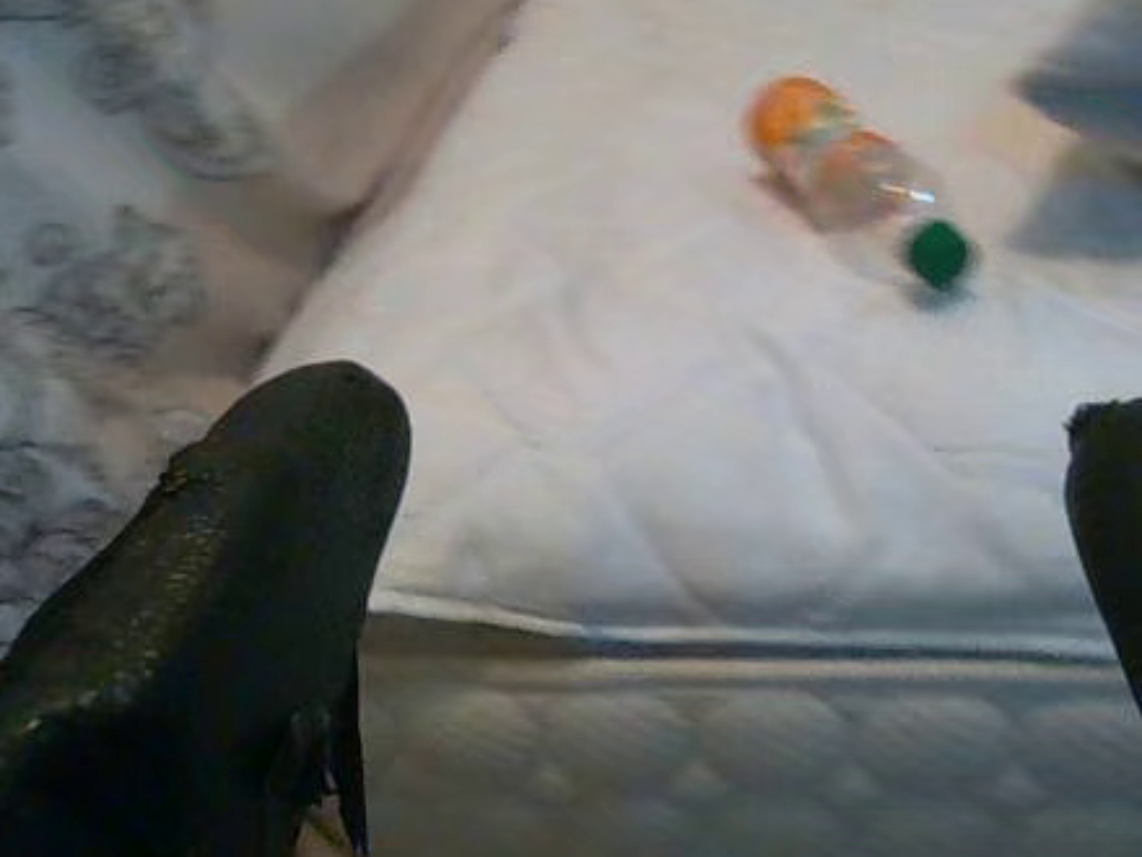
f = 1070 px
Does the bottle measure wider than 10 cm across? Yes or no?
No.
